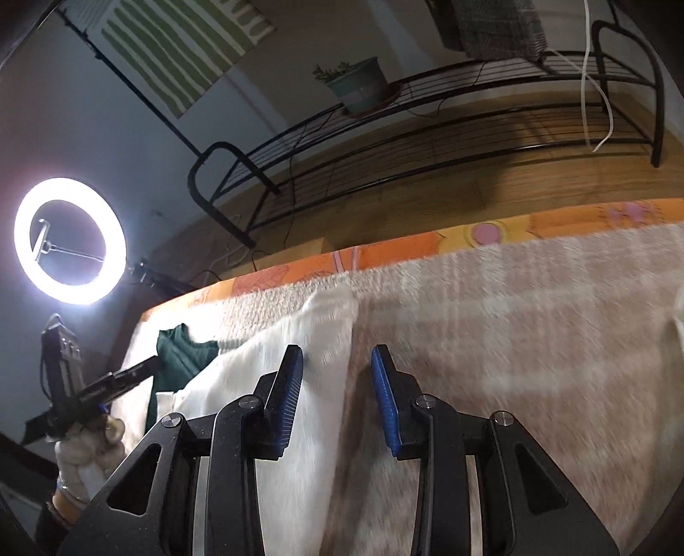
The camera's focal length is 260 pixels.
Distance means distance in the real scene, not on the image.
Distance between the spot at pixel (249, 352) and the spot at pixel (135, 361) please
Roughly 395 mm.
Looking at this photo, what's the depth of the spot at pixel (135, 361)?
Roughly 367 mm.
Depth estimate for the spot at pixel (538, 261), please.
Roughly 105 mm.
